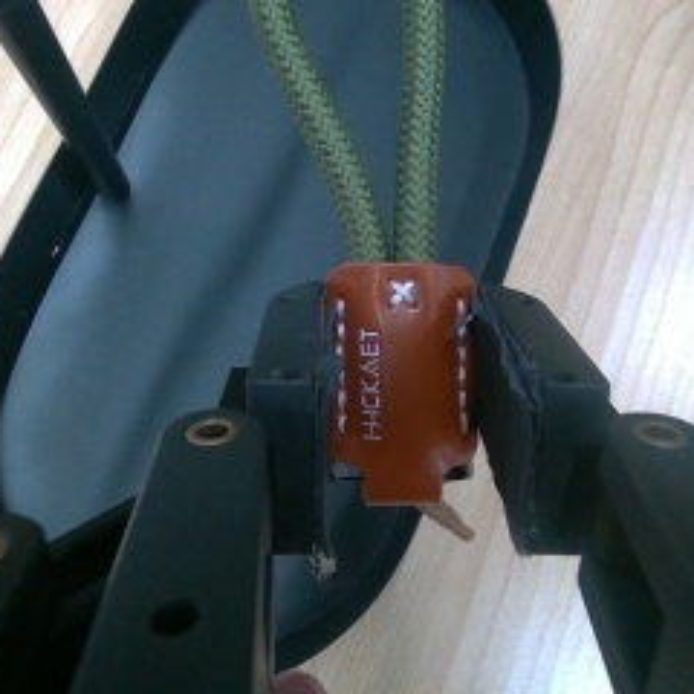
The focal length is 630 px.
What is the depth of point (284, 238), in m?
0.237
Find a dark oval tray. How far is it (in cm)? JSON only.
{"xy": [111, 331], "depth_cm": 22.4}
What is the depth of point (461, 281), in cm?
9.8
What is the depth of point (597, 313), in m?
0.249
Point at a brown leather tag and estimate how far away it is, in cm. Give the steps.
Location: (397, 305)
Opposite edges: (398, 263), (402, 503)
Size in the image = sqrt((402 - 398)^2 + (503 - 263)^2) = 240 px
Real size: about 3.7 cm
Depth = focal length * real size / size in the image = 630 * 3.7 / 240 = 9.7 cm
